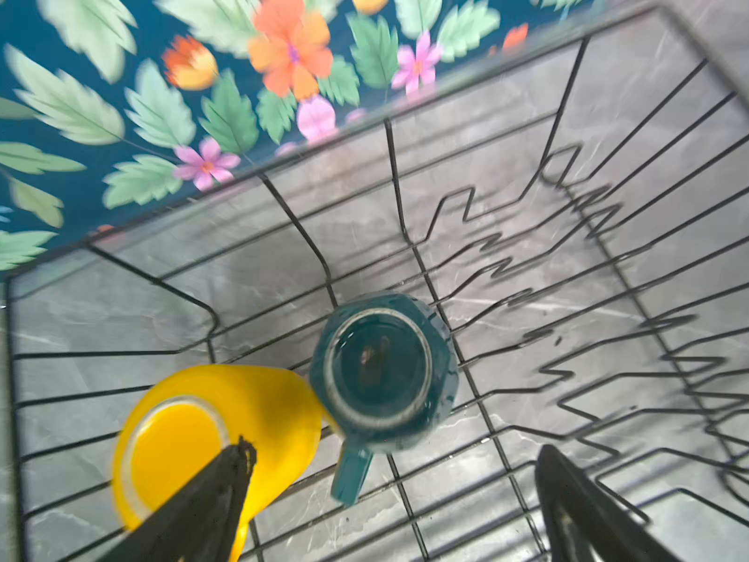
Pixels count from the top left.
The lateral offset of the base-up yellow mug @ [214, 438] from the gripper fingertips is 8.1 centimeters to the left.
For the fingertips to be even with the base-up yellow mug @ [214, 438], the arm must advance 4.1 centimeters.
